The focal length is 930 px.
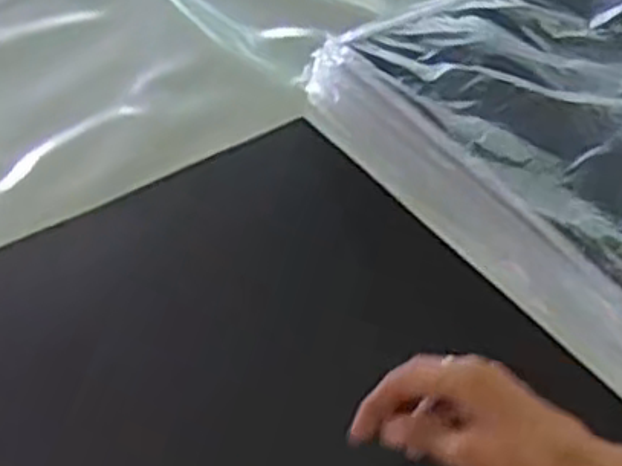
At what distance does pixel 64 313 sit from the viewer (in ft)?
2.654

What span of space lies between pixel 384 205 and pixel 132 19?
0.401 m

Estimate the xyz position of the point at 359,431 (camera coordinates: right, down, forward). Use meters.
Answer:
(0.028, 0.112, 0.526)

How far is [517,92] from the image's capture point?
2.690ft

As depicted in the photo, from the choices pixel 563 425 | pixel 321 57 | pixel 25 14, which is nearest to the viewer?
pixel 563 425

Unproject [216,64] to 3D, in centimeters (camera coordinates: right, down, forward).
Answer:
(-9.5, -17.4, 98.5)

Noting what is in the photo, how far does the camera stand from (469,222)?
751 millimetres

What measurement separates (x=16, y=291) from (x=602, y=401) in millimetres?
476

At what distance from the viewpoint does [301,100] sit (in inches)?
35.29

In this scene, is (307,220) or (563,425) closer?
(563,425)

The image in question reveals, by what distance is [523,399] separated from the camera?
1.606ft

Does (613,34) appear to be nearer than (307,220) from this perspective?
No

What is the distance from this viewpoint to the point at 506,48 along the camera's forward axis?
0.871m

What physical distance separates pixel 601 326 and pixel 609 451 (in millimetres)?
211

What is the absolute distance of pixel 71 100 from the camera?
1042 millimetres

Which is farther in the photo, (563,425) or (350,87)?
(350,87)

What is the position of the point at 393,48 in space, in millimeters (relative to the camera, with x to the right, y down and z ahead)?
(80, -177, 887)

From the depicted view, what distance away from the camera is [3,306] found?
79.7 centimetres

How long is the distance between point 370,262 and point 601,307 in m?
0.199

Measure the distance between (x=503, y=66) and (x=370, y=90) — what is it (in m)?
0.128

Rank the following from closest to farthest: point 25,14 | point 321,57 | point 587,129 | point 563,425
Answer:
point 563,425 → point 587,129 → point 321,57 → point 25,14

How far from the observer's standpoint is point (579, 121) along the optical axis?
0.788 m

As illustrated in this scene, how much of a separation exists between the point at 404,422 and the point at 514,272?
0.233 meters
